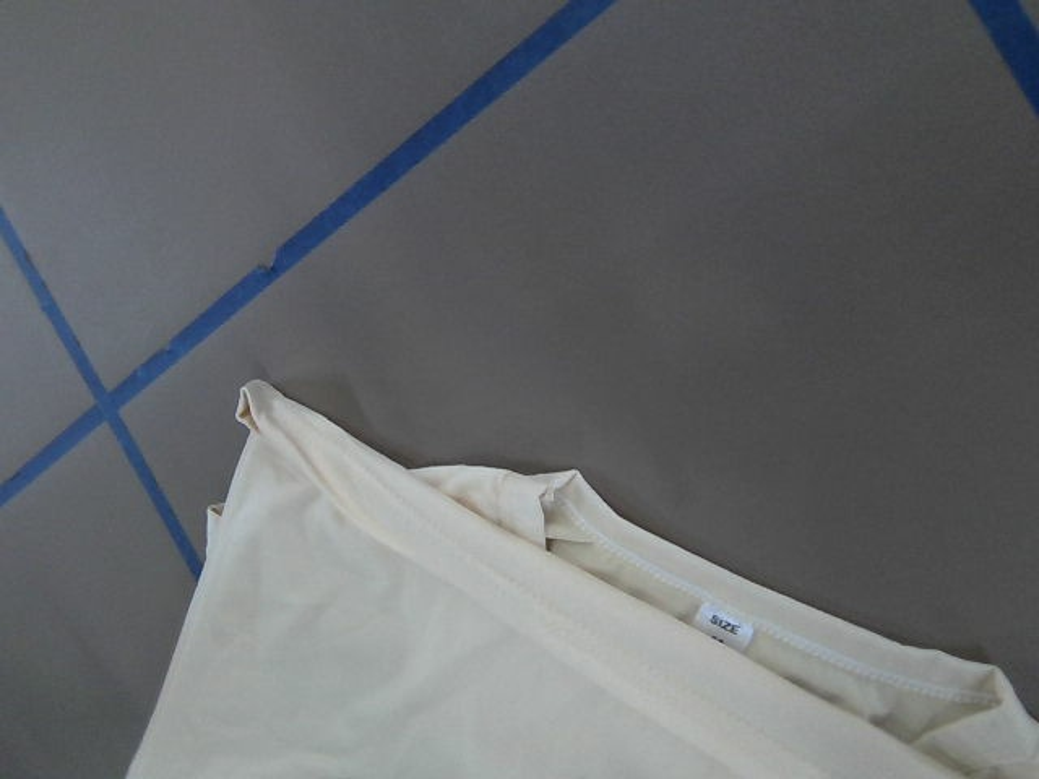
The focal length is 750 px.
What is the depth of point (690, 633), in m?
0.268
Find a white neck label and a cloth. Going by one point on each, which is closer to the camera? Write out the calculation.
White neck label: at (726, 628), depth ≈ 27.0 cm
Cloth: at (442, 620), depth ≈ 31.2 cm
Comparison: 27.0 < 31.2
Closer: white neck label
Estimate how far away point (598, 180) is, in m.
0.261
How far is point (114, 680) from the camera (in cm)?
41.2
